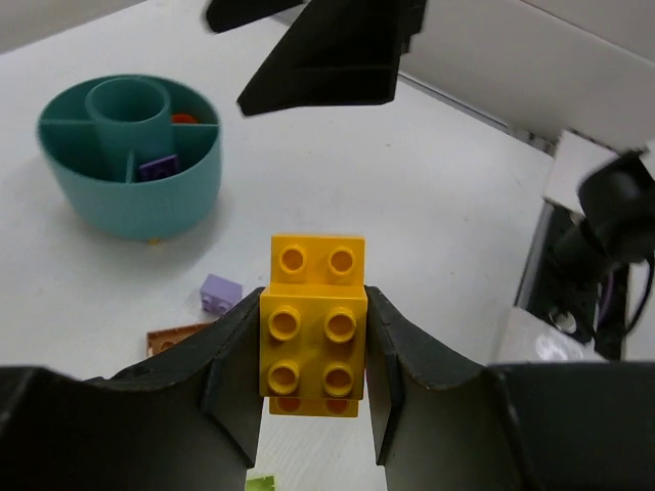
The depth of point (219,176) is 400 mm.
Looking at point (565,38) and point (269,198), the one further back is point (565,38).
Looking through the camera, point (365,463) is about 318 mm away.
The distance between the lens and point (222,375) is 81 mm.
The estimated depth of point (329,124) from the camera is 556 mm.
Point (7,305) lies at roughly 333 mm from the camera.
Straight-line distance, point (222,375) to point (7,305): 355 mm.
